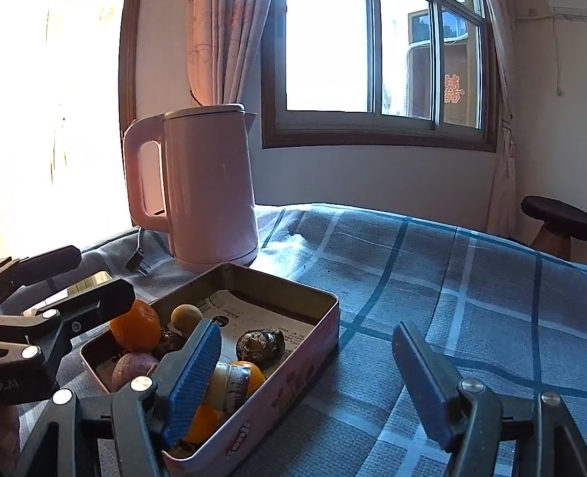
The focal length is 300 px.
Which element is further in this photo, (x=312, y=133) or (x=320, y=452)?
(x=312, y=133)

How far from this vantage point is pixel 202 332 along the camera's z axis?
0.105 metres

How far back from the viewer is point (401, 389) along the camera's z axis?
0.697 ft

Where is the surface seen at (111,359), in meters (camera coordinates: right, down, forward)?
(-0.170, 0.110, 0.220)

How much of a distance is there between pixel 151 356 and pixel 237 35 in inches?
39.78

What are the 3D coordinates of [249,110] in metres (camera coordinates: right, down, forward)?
(-0.170, -0.487, 1.046)

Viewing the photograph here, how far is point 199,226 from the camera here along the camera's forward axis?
391mm

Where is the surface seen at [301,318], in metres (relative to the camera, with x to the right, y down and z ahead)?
(0.008, 0.083, 0.301)

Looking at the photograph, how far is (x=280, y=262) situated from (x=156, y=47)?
95.6 cm

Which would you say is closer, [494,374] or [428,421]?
[428,421]

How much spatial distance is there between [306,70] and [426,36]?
92.4 centimetres

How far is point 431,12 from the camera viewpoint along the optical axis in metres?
1.298

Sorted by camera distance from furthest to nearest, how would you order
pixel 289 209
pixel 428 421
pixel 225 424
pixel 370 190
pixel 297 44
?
pixel 370 190 > pixel 297 44 > pixel 289 209 > pixel 225 424 > pixel 428 421

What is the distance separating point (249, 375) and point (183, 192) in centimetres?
28.2

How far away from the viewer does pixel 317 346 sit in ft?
0.753

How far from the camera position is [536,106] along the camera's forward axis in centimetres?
156.7

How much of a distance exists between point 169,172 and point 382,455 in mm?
397

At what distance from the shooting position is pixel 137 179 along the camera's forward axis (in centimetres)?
36.9

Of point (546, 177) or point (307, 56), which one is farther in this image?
point (546, 177)

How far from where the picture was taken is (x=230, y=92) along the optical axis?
0.908 metres

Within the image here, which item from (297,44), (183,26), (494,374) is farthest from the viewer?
(297,44)

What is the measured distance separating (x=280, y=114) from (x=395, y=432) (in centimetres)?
118.6

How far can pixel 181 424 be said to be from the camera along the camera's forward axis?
7.1 centimetres
